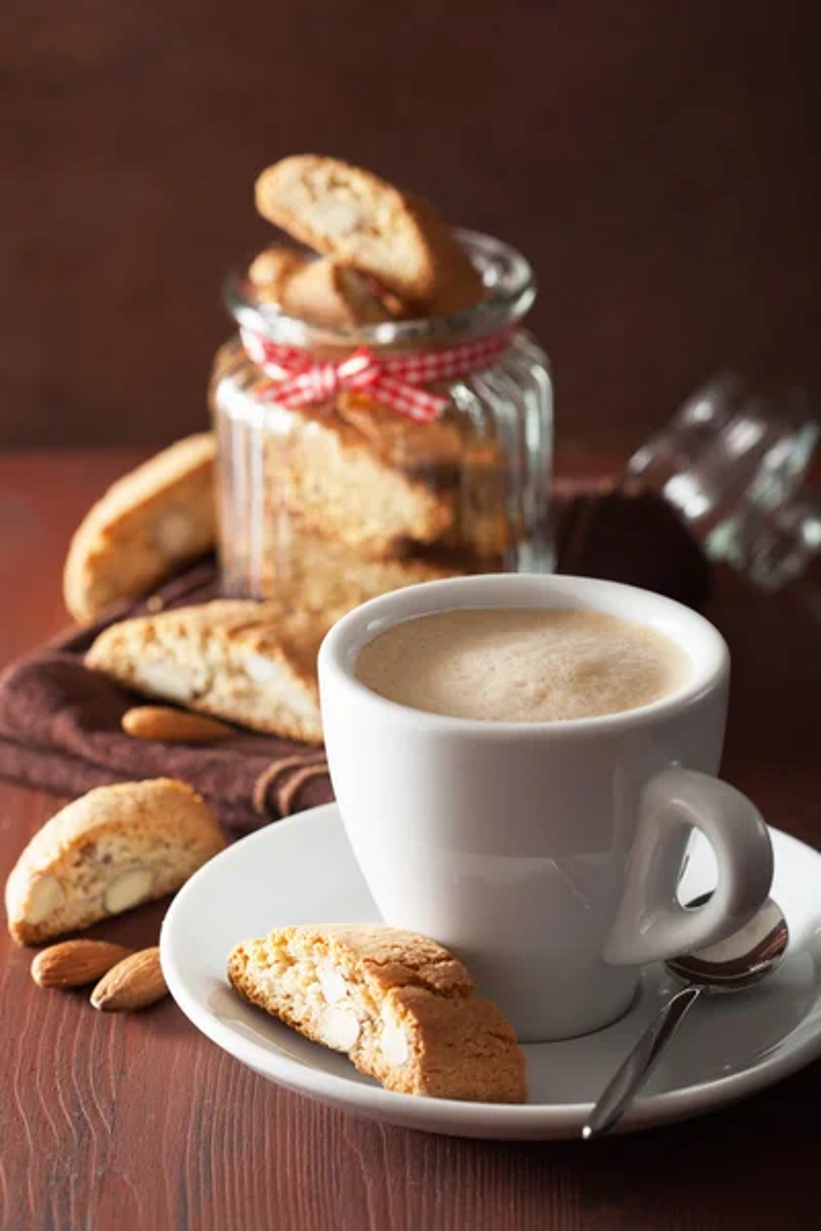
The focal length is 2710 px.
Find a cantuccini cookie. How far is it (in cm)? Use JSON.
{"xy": [384, 1008], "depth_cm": 50.6}
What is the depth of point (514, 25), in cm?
92.9
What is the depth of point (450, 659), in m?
0.54
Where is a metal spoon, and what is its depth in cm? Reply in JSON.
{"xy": [700, 979], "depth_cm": 54.2}
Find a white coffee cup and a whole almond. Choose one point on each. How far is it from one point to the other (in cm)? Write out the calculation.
White coffee cup: at (542, 813), depth ≈ 51.1 cm
Whole almond: at (173, 725), depth ≈ 67.1 cm
Gap across the image ≈ 8.4 cm
Depth gap = 67.1 − 51.1 = 16.0 cm
Straight-line distance = √(gap across the image² + depth gap²) = √(8.4² + 16.0²) = 18.1 cm
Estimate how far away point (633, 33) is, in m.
0.93
